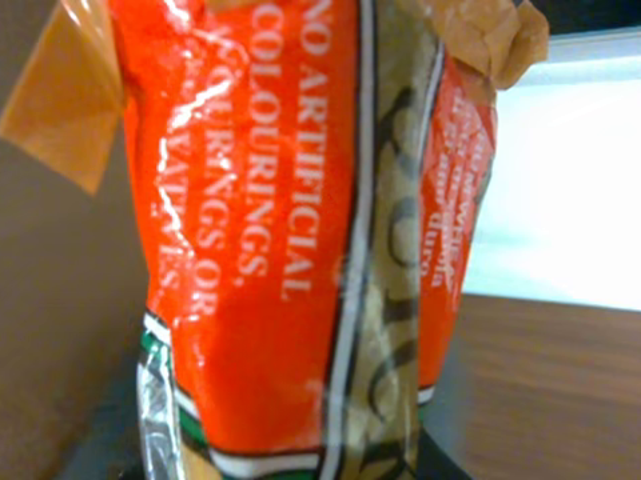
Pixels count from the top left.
The depth of the surface at [558, 226] is 59.7 centimetres.
The estimated distance from the surface at [339, 400] to the surface at [586, 52] is 52.2 centimetres.
Straight-line distance, the surface at [552, 312] to the surface at [581, 220]: 16.9 centimetres.
From where the picture was taken, the surface at [339, 400] is about 6.4 centimetres away.
